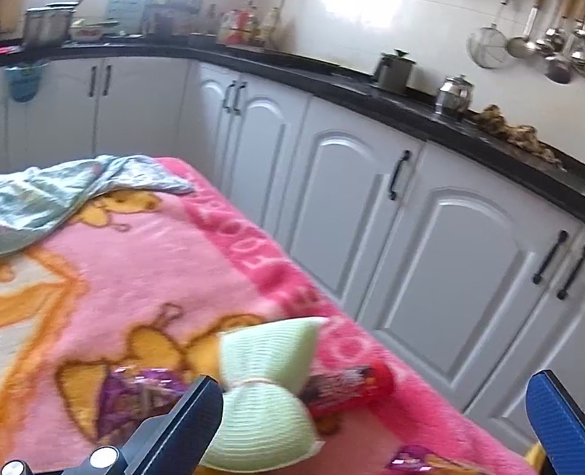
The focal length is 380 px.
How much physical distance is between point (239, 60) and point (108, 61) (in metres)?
0.588

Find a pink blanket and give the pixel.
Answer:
(36,318)

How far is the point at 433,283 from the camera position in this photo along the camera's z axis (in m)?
0.841

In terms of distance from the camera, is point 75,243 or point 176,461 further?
point 75,243

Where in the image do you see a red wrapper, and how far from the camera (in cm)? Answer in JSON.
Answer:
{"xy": [349, 388], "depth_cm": 27.6}

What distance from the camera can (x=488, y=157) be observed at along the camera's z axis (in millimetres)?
677

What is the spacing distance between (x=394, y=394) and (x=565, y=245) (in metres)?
0.536

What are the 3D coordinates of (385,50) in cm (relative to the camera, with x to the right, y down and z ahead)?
(36.0, -81.6, 143.9)

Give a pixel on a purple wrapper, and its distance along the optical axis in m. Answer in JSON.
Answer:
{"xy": [139, 391], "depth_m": 0.233}

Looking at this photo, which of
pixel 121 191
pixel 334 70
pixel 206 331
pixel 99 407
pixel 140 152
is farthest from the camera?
pixel 140 152

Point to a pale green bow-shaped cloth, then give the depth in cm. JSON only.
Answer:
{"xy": [267, 403], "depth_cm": 22.1}

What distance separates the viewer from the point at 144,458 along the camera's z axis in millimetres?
70

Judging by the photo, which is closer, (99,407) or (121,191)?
(99,407)

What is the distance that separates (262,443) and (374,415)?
0.122 m

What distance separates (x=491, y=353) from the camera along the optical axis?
74.6 centimetres

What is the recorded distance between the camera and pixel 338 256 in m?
1.067

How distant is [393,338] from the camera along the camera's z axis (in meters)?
0.964

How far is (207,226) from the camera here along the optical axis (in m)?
0.500

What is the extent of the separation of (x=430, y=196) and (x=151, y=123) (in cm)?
131.6

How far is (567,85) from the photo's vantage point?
0.925 meters

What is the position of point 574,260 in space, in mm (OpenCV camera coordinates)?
(540, 33, 574)
